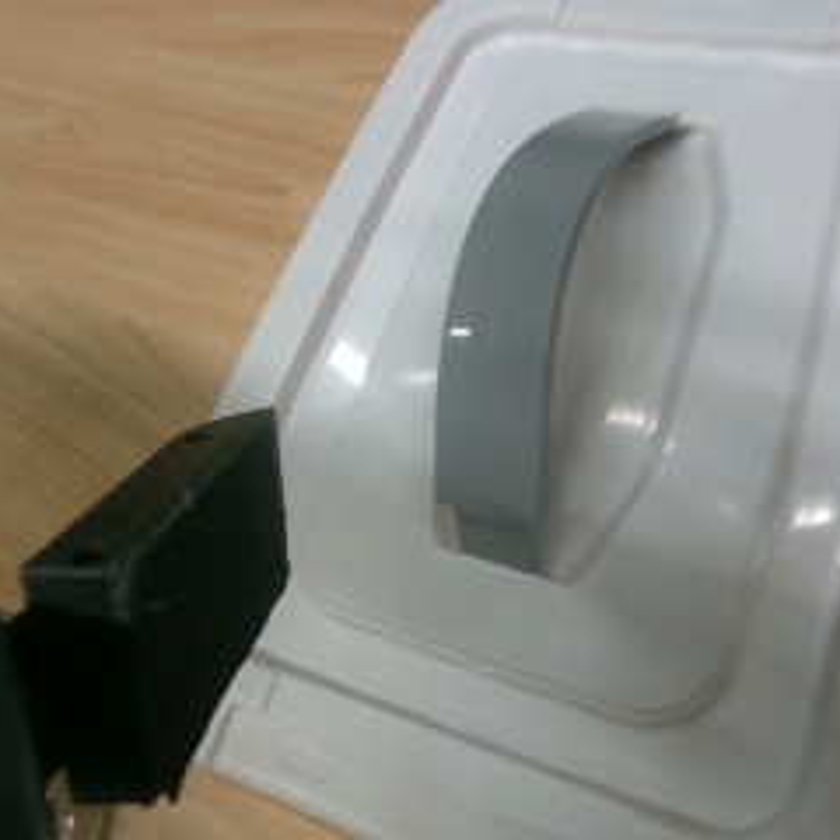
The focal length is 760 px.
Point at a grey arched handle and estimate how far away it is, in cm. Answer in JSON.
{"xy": [526, 351], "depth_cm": 14.5}
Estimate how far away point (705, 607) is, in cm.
16.1
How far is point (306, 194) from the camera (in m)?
0.233
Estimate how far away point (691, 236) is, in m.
0.197
